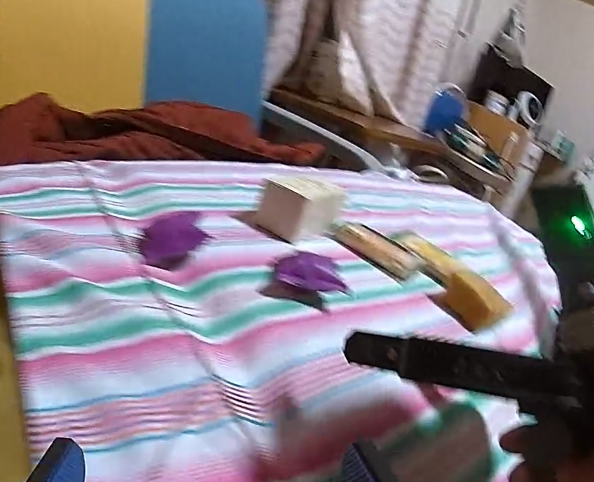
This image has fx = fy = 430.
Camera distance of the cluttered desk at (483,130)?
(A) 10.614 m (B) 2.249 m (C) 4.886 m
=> (B)
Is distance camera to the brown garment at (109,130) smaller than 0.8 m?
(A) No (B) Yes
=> (B)
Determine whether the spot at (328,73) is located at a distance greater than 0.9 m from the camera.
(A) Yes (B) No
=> (A)
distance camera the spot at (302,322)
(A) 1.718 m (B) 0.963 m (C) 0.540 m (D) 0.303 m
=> (D)
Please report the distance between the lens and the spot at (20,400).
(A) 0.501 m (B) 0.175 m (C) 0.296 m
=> (B)
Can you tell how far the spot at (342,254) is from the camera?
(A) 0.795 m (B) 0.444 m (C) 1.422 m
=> (B)
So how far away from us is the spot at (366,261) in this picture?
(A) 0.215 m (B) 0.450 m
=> (B)
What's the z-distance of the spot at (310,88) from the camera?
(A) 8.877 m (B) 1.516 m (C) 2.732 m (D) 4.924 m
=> (B)
